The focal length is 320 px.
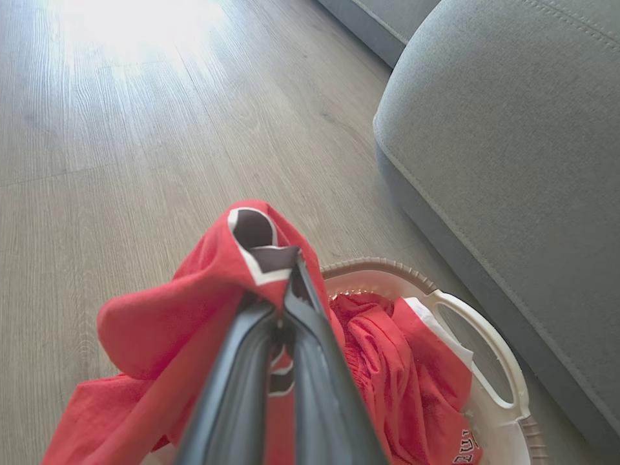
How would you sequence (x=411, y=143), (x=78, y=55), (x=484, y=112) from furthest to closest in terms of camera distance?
(x=78, y=55) → (x=411, y=143) → (x=484, y=112)

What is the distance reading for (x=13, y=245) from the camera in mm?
401

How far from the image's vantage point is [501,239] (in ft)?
1.149

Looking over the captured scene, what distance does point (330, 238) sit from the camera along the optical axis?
19.80 inches

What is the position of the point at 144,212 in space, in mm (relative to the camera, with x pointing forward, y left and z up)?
(467, 255, 30)

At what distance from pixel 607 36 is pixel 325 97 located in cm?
53.6

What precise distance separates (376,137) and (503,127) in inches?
7.37

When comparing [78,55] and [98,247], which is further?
[78,55]

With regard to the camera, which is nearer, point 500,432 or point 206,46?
point 500,432

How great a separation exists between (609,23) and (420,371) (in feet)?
1.089

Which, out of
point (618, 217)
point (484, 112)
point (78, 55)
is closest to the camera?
point (618, 217)

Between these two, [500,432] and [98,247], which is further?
[98,247]

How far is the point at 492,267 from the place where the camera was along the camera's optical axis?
370 mm

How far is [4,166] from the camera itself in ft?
1.527

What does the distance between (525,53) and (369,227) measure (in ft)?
0.998

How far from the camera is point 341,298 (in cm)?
31.8

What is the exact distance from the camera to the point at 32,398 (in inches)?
12.39

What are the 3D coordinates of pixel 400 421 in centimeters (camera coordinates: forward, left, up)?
(26.7, -7.4, -15.6)

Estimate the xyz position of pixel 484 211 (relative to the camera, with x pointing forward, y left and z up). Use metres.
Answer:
(0.357, -0.191, 0.023)

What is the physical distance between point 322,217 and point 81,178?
0.399m

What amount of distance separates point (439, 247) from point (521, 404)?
8.93 inches

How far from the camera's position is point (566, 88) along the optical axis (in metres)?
0.270

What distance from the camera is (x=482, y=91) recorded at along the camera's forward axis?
1.065 feet
